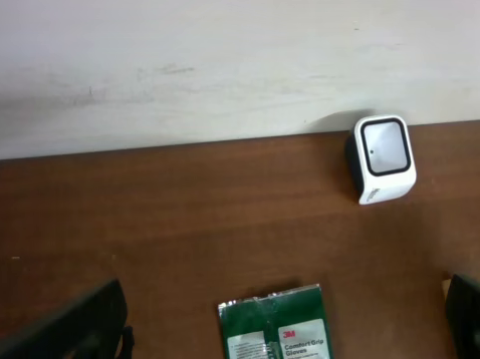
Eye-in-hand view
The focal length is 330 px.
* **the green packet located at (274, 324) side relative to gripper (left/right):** left
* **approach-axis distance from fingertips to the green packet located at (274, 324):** 23.7 cm
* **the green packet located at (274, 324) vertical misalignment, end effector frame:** 29.6 cm down
